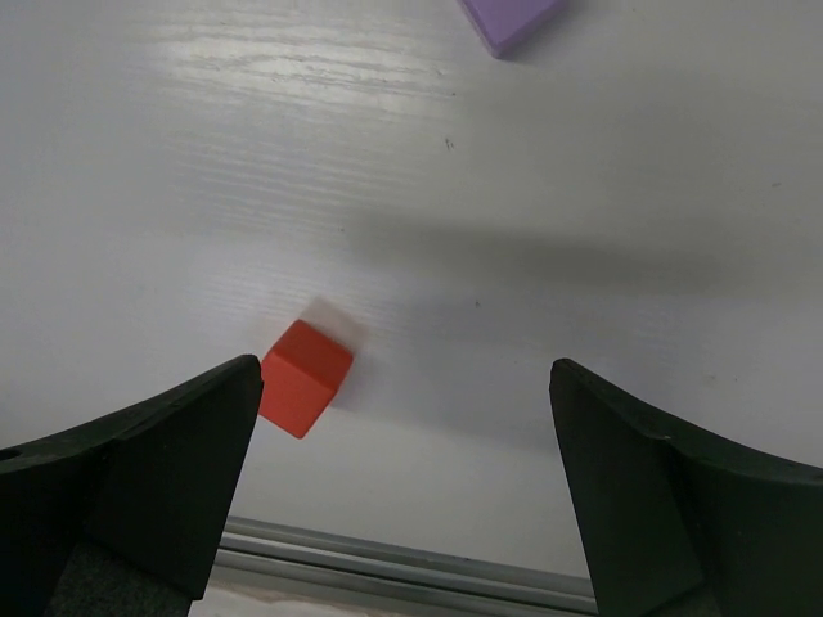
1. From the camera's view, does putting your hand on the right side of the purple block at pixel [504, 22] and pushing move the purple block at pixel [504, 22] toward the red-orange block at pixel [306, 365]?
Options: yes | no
yes
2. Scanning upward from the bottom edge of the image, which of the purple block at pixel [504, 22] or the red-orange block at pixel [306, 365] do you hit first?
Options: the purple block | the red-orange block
the red-orange block
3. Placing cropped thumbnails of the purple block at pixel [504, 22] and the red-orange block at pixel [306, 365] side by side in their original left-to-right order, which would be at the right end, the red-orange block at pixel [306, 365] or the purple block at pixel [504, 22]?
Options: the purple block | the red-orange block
the purple block
